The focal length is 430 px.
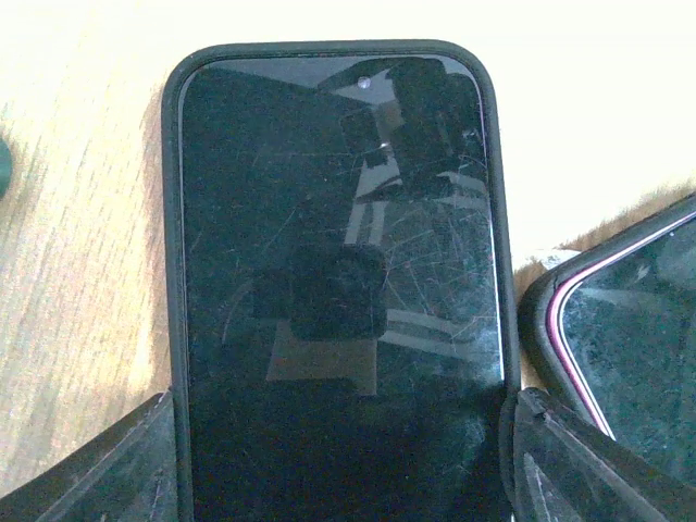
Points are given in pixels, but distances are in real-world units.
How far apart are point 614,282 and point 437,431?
0.054 m

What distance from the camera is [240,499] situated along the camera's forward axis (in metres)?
0.090

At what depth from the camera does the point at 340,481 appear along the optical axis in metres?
0.092

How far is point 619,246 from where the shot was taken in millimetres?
99

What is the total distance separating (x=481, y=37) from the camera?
11.0cm

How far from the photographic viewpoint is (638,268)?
99 mm

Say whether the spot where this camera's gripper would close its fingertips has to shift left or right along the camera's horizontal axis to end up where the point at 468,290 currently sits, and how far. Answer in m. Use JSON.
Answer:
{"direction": "right", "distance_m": 0.027}

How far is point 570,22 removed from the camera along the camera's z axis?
113mm

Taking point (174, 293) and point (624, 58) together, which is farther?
point (624, 58)

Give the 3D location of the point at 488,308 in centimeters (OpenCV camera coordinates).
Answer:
(3.2, 1.0, 9.7)

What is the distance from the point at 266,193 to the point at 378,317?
3.7 cm

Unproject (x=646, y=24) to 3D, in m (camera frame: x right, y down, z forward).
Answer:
(0.082, -0.066, 0.115)

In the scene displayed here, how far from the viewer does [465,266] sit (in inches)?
3.82

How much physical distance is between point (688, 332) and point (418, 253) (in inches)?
2.64

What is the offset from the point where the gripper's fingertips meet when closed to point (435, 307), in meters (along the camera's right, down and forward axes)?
(0.019, -0.025, 0.001)

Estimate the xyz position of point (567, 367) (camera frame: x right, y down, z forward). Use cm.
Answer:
(5.0, 2.3, 9.5)

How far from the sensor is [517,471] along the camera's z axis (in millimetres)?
67

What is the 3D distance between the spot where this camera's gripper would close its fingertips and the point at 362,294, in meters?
0.028

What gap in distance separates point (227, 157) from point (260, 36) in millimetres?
34

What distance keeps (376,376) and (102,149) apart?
0.273 feet

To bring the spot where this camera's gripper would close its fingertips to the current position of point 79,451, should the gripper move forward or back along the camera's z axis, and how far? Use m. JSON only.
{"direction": "back", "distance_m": 0.032}

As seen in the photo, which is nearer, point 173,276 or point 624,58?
point 173,276

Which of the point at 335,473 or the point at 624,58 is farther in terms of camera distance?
the point at 624,58

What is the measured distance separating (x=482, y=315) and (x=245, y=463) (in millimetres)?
61

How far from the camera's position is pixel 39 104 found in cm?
10.0
